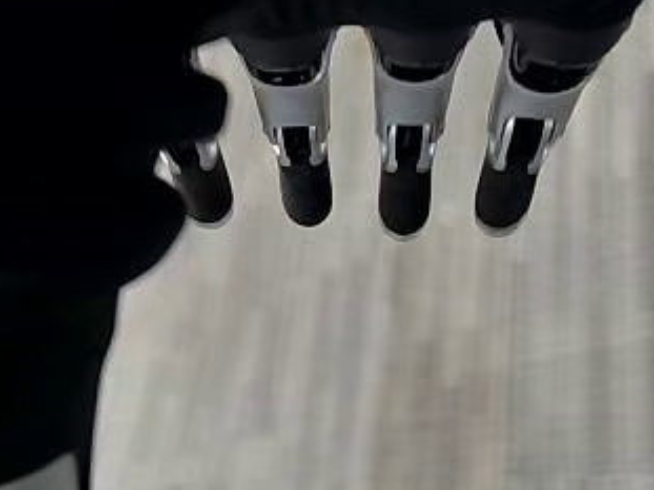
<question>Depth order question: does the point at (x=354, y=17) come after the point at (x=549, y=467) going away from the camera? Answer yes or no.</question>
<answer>no</answer>
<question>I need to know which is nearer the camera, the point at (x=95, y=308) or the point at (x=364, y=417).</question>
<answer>It's the point at (x=95, y=308).</answer>
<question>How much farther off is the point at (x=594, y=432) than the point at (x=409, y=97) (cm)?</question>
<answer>Around 64.1 centimeters, I think.</answer>
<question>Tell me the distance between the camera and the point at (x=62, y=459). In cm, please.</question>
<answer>It's 5.9 centimeters away.</answer>
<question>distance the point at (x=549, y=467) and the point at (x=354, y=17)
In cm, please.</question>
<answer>My estimate is 83.2 centimeters.</answer>
